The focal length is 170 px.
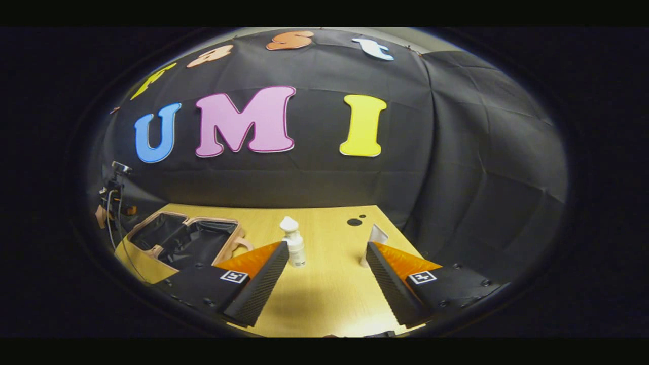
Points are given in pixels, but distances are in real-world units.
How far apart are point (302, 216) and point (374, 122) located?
0.482 meters

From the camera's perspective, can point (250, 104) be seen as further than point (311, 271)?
Yes

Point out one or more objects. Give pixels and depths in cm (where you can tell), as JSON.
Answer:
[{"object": "suitcase", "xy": [185, 241]}, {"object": "white pump bottle", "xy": [293, 243], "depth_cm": 32.0}, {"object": "white tube", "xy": [379, 233], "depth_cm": 30.3}]

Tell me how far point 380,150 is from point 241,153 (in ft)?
1.638

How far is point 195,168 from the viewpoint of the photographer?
470 mm

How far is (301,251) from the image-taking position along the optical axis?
1.127ft

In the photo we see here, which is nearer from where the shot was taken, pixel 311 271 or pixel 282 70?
pixel 311 271

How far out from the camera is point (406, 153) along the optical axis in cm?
59.9

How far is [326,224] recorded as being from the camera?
1.859 ft

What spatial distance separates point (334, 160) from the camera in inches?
22.17

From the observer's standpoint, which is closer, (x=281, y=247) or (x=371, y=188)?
(x=281, y=247)

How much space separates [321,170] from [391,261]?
1.622ft

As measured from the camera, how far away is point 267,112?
446mm

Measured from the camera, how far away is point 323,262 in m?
0.385

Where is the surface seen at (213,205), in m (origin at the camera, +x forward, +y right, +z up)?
(0.590, -0.497, -0.092)

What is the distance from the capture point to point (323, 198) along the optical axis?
65.1 cm

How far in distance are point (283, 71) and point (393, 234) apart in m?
0.737

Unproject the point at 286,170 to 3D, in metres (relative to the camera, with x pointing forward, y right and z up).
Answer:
(0.553, -0.135, 0.064)
